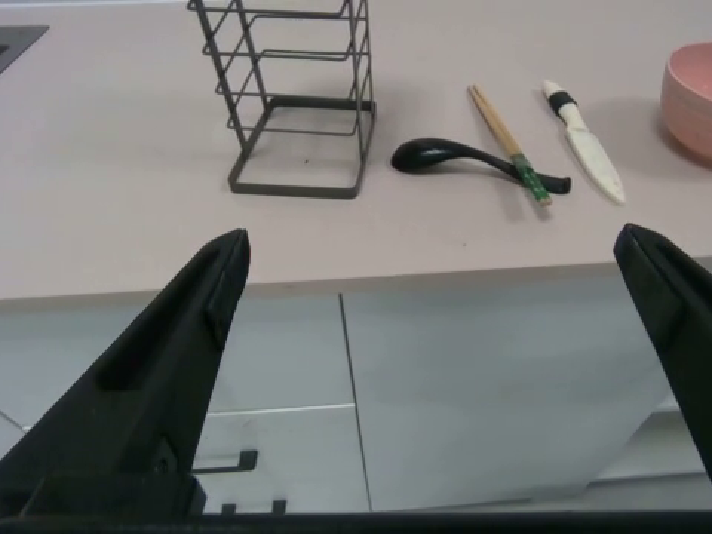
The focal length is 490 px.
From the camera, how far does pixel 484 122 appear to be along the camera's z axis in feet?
1.64

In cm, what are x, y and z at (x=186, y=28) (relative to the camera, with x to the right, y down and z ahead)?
(-23.0, -32.8, 69.3)

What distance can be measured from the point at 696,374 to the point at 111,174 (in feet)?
1.64

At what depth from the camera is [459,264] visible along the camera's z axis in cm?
35.8

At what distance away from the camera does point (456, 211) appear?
401mm

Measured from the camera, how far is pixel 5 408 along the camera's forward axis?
538 mm

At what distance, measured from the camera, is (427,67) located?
0.60 metres

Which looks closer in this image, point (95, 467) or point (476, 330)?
point (95, 467)

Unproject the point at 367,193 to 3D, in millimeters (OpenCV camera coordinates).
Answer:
(12, -64, 426)

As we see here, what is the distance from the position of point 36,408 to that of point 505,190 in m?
0.53

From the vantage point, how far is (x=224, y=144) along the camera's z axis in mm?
498

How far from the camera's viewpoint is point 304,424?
566 mm

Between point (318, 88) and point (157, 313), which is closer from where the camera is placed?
point (157, 313)

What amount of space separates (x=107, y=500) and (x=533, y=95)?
575 mm

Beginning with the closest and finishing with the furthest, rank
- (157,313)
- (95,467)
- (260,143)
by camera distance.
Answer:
(95,467)
(157,313)
(260,143)

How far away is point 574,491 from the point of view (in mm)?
837

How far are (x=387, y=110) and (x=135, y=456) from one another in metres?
0.50

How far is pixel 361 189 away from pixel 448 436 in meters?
0.36

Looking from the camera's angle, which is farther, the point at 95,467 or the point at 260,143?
the point at 260,143

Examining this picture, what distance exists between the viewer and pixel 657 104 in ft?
1.68

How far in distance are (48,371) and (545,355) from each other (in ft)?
1.57

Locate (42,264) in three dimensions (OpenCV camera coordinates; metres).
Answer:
(-0.240, -0.002, 0.397)

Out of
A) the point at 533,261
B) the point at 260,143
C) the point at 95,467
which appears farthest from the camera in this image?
the point at 260,143
